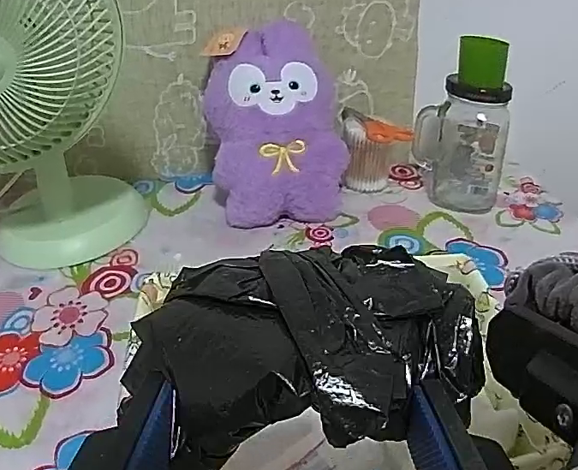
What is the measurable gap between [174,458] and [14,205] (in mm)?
533

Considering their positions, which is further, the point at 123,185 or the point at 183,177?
the point at 183,177

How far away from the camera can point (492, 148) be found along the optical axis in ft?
1.71

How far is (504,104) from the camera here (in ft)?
1.64

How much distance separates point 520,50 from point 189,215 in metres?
0.47

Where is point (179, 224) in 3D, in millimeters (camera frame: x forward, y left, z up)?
(540, 114, 11)

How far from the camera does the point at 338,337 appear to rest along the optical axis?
0.11 m

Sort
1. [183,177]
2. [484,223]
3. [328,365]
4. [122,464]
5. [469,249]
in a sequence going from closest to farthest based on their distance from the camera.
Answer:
[122,464] < [328,365] < [469,249] < [484,223] < [183,177]

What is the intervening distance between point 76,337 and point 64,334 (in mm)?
13

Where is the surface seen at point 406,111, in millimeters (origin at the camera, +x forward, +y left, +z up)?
(646, -149, 157)

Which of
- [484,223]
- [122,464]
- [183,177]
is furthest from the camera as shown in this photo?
[183,177]

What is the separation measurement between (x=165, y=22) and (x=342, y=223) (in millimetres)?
301

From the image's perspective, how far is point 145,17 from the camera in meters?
0.55

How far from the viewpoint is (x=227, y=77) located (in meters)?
0.53

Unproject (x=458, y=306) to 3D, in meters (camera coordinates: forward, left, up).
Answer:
(0.118, -0.040, -0.017)

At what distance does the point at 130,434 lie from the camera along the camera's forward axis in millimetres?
85

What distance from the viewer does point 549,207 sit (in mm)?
572

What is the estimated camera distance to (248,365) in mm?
104

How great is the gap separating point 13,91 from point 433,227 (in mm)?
413

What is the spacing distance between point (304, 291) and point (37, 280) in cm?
41.8

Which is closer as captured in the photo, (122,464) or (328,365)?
(122,464)

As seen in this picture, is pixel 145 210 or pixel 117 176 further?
pixel 117 176

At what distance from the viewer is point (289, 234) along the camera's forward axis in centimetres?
52.2
